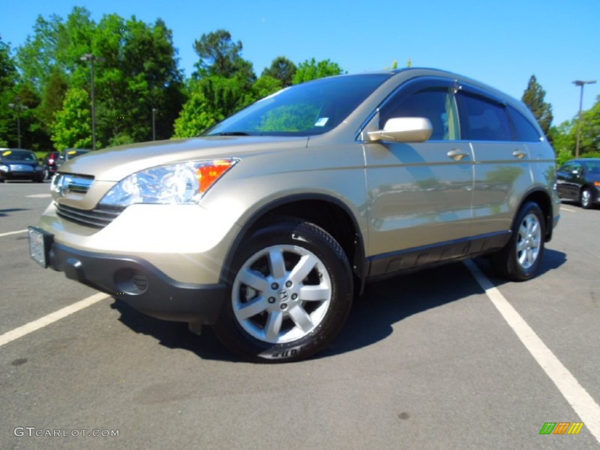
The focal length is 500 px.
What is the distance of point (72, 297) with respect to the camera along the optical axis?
4.12 metres

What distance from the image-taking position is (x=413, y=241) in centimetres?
355

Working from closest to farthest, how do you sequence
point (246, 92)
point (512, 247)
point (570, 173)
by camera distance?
point (512, 247), point (570, 173), point (246, 92)

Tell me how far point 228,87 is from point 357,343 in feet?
197

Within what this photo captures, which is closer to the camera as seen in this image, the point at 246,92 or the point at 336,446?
the point at 336,446

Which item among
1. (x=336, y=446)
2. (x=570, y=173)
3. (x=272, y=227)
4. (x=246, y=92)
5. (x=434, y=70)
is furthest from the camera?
(x=246, y=92)

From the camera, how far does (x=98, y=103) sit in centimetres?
5719

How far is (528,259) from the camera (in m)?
5.01

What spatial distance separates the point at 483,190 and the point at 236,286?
7.91ft

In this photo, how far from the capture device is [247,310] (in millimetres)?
2781

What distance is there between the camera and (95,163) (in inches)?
115

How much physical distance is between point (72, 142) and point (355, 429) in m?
54.2

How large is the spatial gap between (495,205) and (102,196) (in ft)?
10.4

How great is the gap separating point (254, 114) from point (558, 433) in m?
2.91

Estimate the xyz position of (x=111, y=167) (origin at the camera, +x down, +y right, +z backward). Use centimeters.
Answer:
(-31, -103, -276)

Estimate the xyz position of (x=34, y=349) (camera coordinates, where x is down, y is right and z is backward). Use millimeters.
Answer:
(748, -1595, -3025)

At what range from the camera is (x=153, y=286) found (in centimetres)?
252

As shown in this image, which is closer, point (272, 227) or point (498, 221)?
point (272, 227)

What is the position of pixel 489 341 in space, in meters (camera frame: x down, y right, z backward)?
(0.77, 1.26, -3.34)

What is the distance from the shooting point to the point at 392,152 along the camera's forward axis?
11.0ft

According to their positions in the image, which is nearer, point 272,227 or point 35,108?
point 272,227

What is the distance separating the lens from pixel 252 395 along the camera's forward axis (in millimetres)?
2529

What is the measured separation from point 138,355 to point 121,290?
586mm
